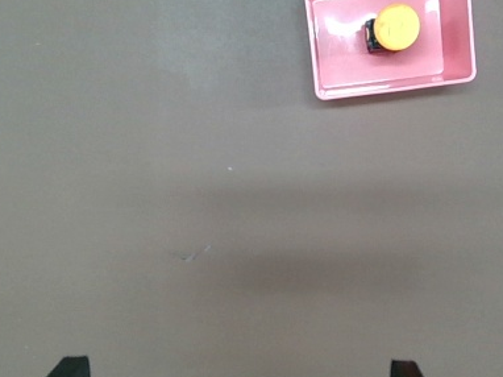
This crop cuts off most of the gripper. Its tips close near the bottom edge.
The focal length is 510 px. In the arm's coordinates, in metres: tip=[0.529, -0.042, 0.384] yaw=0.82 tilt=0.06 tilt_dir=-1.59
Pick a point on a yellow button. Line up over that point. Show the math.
Yellow button: pixel (397, 24)
Spot straight below the gripper: (280, 188)
Offset right in the image ≈ 0.104 m
Offset up in the image ≈ 0.153 m
Image right, in the arm's axes = (cos(yaw), sin(yaw)) = (cos(0.82), sin(0.82)) = (0.682, 0.731)
Image up, in the arm's axes = (-sin(yaw), cos(yaw)) = (-0.731, 0.682)
Move = offset right × image right + offset up × image up = 0.104 × (0.682, 0.731) + 0.153 × (-0.731, 0.682) = (-0.041, 0.180) m
Goal = tip + move = (0.529, -0.042) + (-0.041, 0.180) = (0.488, 0.138) m
Length of the move = √((-0.041)² + 0.180²) = 0.185 m
Lined up before moving (within 0.02 m)? 0.185 ≥ 0.02, so no
